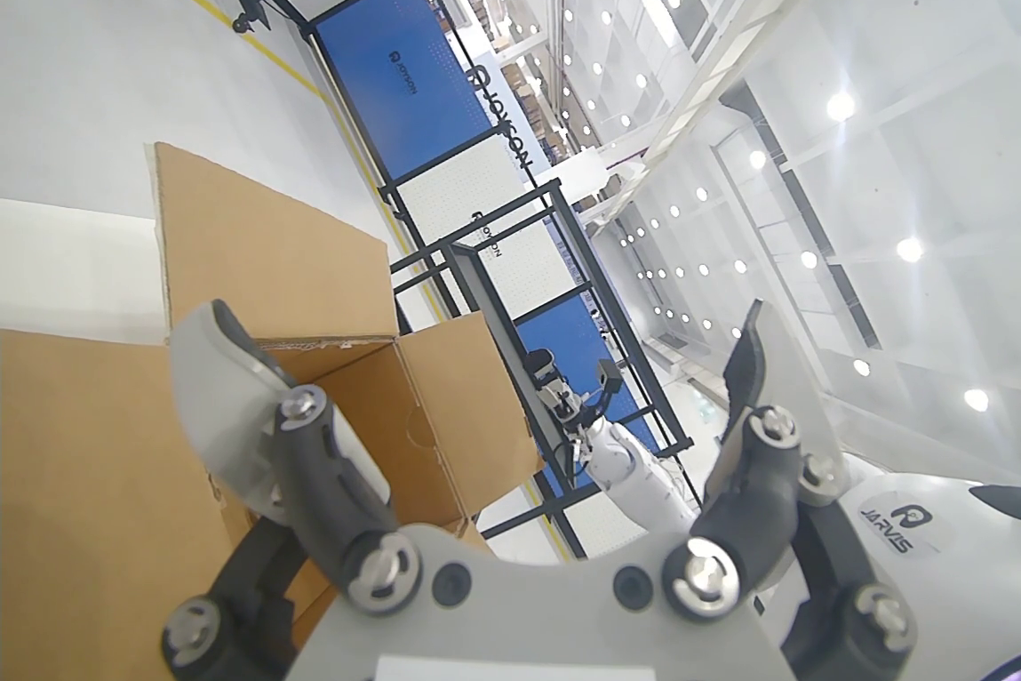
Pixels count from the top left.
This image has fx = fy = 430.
<question>So in this shot, is the box at x=116, y=524 right or left of the white label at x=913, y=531?</question>
<answer>left</answer>
<question>Considering only width, is the white label too wide to pass between fingers opened to 0.1 m? (yes/no)</question>
<answer>no</answer>
<question>Against the white label, is the box at x=116, y=524 farther from or nearer to the camera? Reply farther or closer.</question>
<answer>closer</answer>
